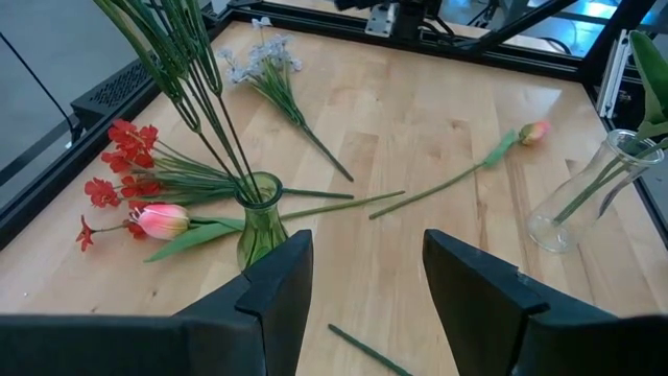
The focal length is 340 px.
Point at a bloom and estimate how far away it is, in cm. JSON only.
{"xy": [98, 188], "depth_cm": 36.7}
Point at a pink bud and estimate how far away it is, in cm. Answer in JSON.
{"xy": [163, 220], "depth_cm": 33.7}
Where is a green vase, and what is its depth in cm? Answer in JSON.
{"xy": [265, 234], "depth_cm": 28.4}
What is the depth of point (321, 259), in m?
0.361
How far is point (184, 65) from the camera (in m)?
0.177
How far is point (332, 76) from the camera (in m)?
0.602
